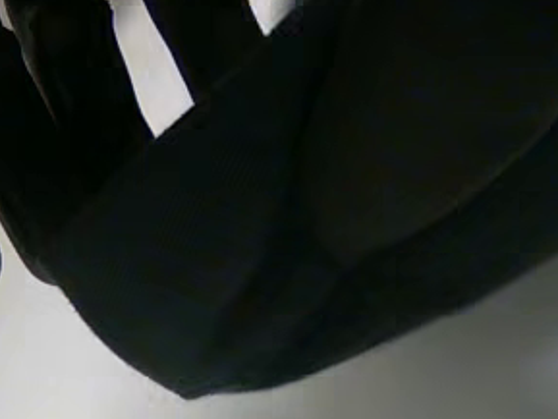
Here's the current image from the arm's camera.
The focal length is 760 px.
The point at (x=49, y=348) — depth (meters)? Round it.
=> ~0.41 meters
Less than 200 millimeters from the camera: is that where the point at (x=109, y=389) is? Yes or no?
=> no
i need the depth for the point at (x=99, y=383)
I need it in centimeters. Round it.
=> ~35 centimeters
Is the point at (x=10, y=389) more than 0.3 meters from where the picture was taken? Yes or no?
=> yes
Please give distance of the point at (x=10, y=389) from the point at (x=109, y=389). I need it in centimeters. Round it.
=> ~10 centimeters
